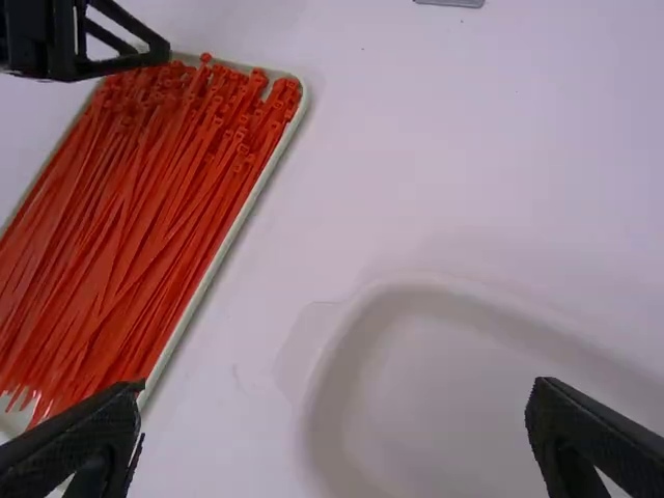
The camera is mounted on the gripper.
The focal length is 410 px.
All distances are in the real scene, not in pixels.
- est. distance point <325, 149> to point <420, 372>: 0.19 m
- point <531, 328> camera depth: 0.22 m
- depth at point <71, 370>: 0.32 m
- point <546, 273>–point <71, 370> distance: 0.36 m
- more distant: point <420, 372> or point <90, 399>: Point <420, 372>
